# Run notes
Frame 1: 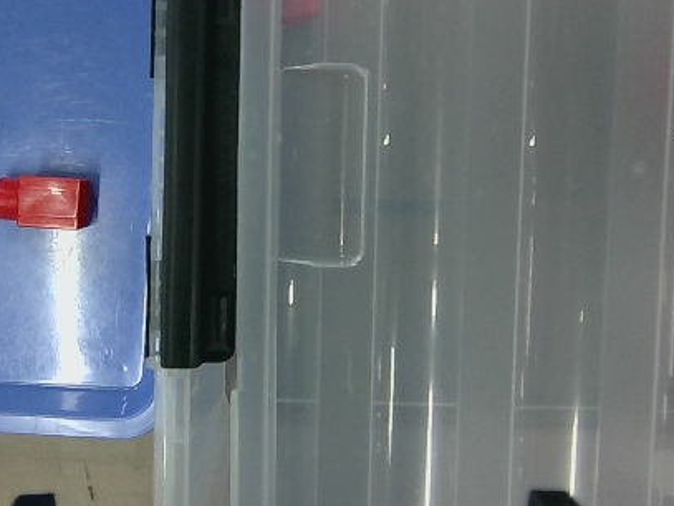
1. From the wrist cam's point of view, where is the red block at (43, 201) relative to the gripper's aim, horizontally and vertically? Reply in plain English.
You'd go 131 mm to the left and 38 mm up.
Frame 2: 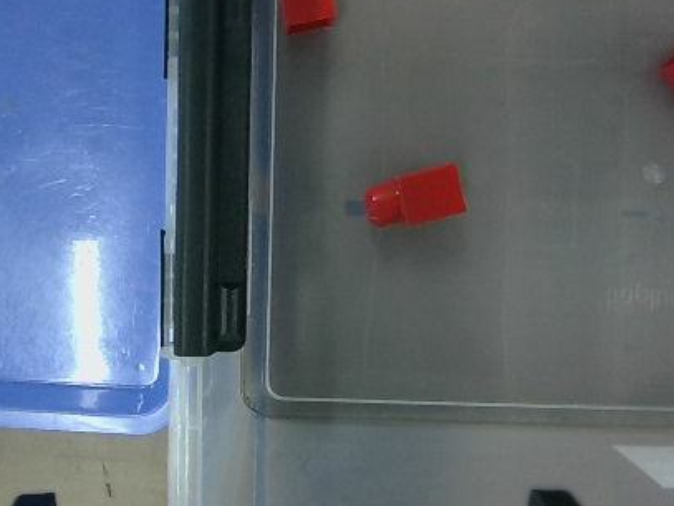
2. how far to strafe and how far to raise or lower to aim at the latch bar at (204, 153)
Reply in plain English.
Move 27 mm to the left and 69 mm up to align with the latch bar at (204, 153).
